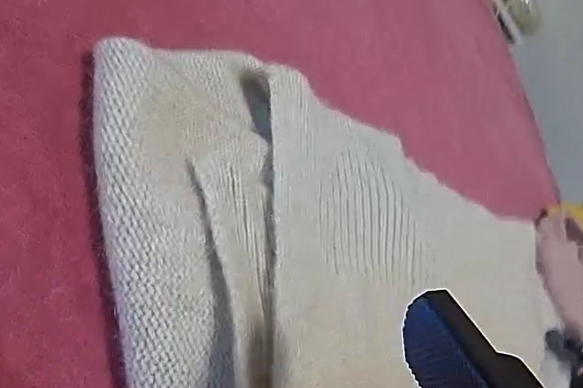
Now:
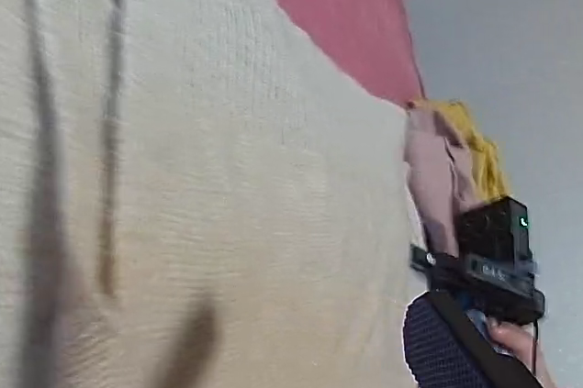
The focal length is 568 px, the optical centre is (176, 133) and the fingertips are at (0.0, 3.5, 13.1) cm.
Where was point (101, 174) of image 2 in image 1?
[263, 335]
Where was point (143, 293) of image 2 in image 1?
out of view
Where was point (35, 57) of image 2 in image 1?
[209, 246]
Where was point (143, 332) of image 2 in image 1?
out of view
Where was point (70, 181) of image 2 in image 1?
[240, 343]
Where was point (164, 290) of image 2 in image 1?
out of view
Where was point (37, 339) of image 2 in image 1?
out of view
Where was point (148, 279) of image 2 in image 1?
out of view
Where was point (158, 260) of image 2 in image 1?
out of view
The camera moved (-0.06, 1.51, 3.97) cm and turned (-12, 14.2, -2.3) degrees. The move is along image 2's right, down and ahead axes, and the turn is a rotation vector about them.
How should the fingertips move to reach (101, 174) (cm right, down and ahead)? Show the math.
In image 1: (263, 335)
Lens distortion: too large to triangulate
Estimated depth ≈ 13.9 cm
Right of the camera = (x - centre x) × depth / focal length = (101 - 176) × 13.9 / 568 = -1.8 cm
Down from the camera = (y - centre y) × depth / focal length = (174 - 133) × 13.9 / 568 = 1.0 cm
Offset = (right, down, depth) - fingertips = (-1.8, 1.0, 13.9) - (0.0, 3.5, 13.1) = (-1.8, -2.5, 0.8) cm
Is that point where the fingertips would close? no
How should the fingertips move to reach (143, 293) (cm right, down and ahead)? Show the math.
In image 1: out of view, so can't triangulate
Estimated depth ≈ 14.1 cm
Right of the camera = (x - centre x) × depth / focal length = (143 - 176) × 14.1 / 568 = -0.8 cm
Down from the camera = (y - centre y) × depth / focal length = (293 - 133) × 14.1 / 568 = 4.0 cm
Offset = (right, down, depth) - fingertips = (-0.8, 4.0, 14.1) - (0.0, 3.5, 13.1) = (-0.8, 0.5, 1.0) cm
Is that point where the fingertips would close? maybe
